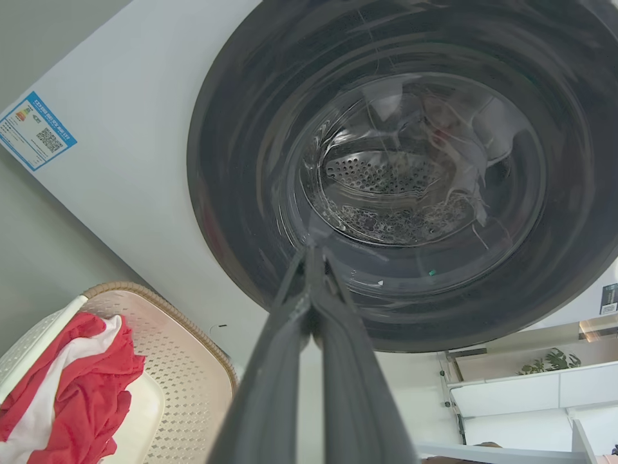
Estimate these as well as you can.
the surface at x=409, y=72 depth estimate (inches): 11.4
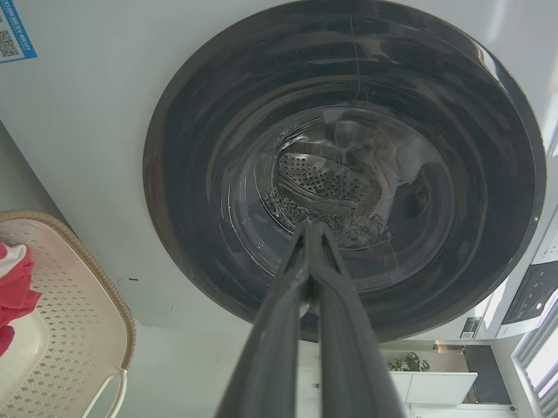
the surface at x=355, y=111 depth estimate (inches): 12.1
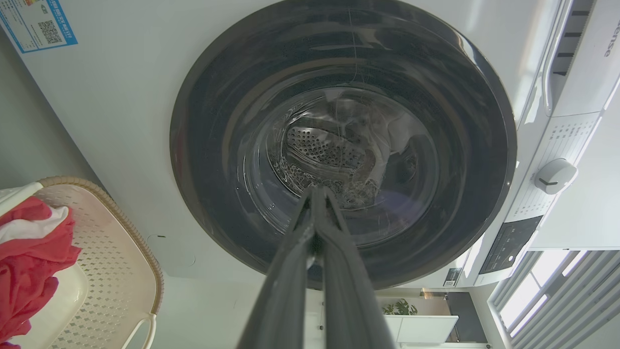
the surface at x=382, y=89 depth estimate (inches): 12.1
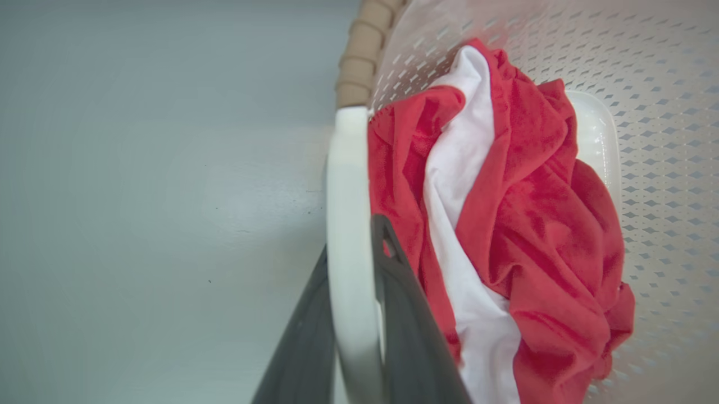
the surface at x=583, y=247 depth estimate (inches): 5.6
